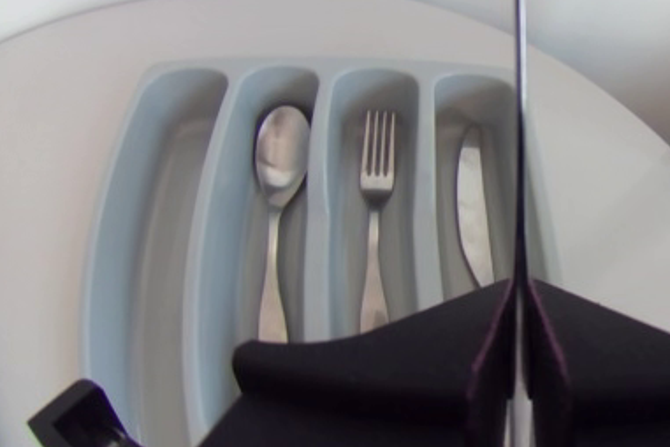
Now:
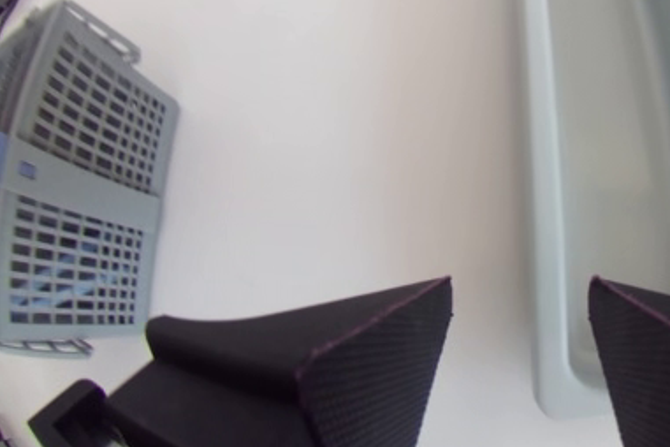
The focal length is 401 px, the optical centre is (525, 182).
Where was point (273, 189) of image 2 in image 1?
out of view
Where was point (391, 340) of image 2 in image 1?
on the gripper
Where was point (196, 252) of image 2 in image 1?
out of view
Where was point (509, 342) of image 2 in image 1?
out of view
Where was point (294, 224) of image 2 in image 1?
out of view
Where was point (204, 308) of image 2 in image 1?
out of view
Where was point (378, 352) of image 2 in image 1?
on the gripper
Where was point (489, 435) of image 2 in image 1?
out of view
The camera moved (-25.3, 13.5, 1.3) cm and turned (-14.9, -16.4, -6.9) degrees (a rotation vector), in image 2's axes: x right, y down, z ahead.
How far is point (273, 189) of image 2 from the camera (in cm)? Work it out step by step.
Match in image 1: out of view, so can't triangulate
Depth ~ 16.9 cm
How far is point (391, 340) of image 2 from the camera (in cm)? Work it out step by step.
Match in image 1: it moves with the camera, so can't triangulate
Depth ~ 7.8 cm
